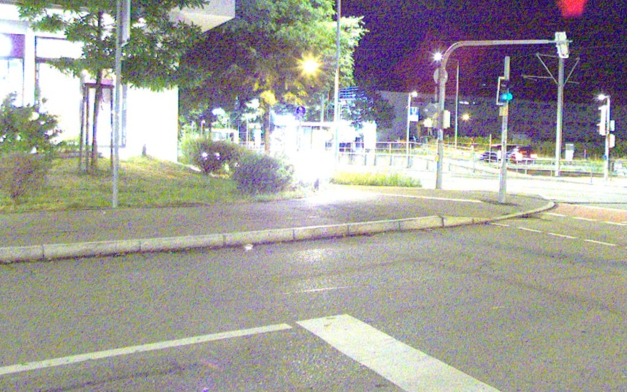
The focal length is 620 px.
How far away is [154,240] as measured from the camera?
7.54 m

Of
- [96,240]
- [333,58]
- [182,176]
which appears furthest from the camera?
[333,58]

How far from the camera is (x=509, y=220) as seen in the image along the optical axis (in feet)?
37.2

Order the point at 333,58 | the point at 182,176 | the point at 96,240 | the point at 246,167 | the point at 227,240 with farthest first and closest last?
the point at 333,58 → the point at 182,176 → the point at 246,167 → the point at 227,240 → the point at 96,240

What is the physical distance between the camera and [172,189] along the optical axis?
461 inches

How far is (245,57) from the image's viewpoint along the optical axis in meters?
32.3

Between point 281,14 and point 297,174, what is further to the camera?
point 281,14

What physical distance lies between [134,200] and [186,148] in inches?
298

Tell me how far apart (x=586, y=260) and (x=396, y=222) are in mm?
3124

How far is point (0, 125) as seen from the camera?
11.1 meters

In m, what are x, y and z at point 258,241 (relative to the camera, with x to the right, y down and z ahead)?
(-0.73, 0.56, 8.21)

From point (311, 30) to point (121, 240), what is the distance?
2411 centimetres

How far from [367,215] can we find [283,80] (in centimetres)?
2128

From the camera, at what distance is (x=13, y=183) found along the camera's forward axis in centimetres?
922

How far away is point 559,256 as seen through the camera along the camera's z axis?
789 centimetres

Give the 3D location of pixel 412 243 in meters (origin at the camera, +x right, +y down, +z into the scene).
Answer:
(1.33, 0.60, 8.40)

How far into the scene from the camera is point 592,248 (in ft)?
27.7

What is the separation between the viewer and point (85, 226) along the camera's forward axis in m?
7.89

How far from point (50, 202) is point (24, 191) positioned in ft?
3.74

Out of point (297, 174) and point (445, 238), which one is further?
point (297, 174)

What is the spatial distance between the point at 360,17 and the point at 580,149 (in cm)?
4107

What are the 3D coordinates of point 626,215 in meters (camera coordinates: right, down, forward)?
(6.16, 0.36, 12.35)
